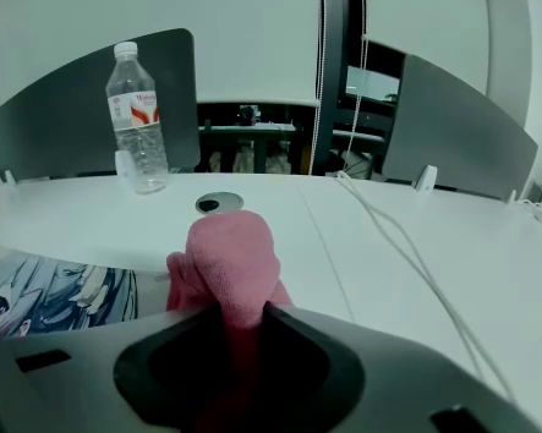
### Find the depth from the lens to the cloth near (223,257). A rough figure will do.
11 centimetres

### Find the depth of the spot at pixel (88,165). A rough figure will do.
28 centimetres

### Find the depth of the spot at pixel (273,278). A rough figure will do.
11 centimetres

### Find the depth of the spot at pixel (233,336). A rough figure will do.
10 centimetres

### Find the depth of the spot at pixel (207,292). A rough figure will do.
11 centimetres

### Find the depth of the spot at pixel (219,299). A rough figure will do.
10 centimetres

